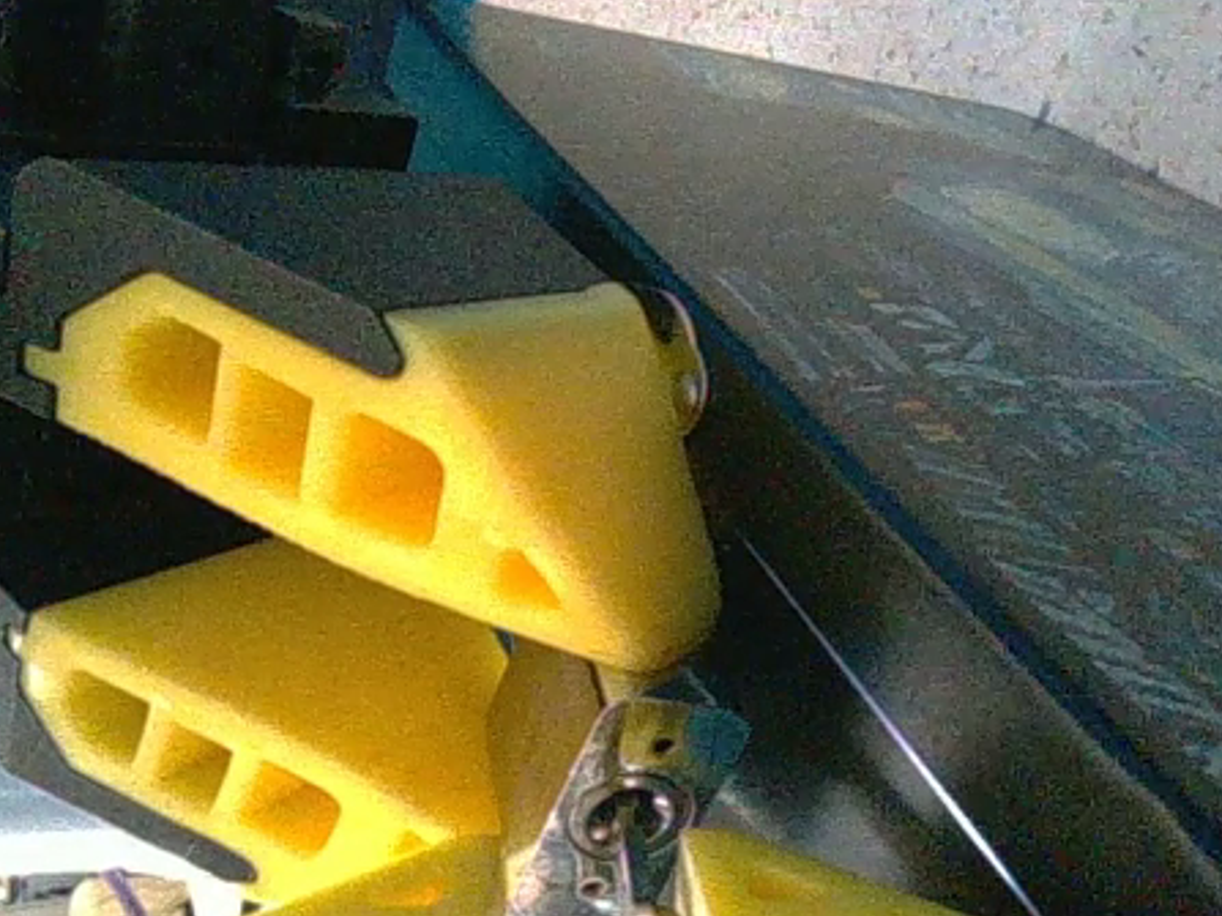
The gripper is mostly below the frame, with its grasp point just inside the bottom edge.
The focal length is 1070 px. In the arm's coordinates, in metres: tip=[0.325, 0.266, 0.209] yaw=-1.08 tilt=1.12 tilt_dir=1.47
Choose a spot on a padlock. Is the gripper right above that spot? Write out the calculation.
Padlock: pixel (638, 816)
Spot straight below the gripper: (634, 878)
Gap right in the image ≈ -0.002 m
Gap up in the image ≈ 0.005 m
Image right, in the arm's axes = (cos(yaw), sin(yaw)) = (cos(-1.08), sin(-1.08)) = (0.471, -0.882)
Image up, in the arm's axes = (-sin(yaw), cos(yaw)) = (0.882, 0.471)
Move = gap right × image right + gap up × image up = -0.002 × (0.471, -0.882) + 0.005 × (0.882, 0.471) = (0.003, 0.004) m
Target = tip + move = (0.325, 0.266) + (0.003, 0.004) = (0.328, 0.270) m
Distance to move = √(0.003² + 0.004²) = 0.005 m
Lined up (within 0.02 m)? 0.005 < 0.02, so yes
